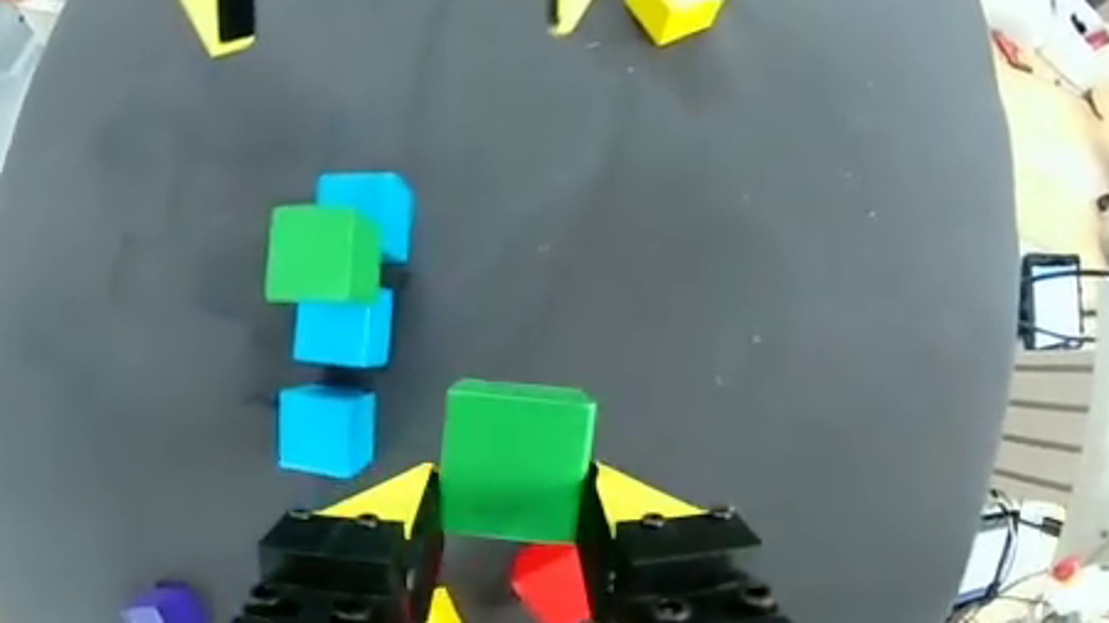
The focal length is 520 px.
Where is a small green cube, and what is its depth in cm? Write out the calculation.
Location: (516, 456)
Endpoints: (442, 456), (589, 469)
Size in pixels = sqrt((589 - 442)^2 + (469 - 456)^2) = 148 px
True size ≈ 3.0 cm
Distance from the camera = focal length * true size / size in pixels = 520 * 3.0 / 148 = 10.5 cm
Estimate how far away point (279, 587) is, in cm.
6.6
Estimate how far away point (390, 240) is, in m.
0.192
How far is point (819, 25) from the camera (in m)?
0.218
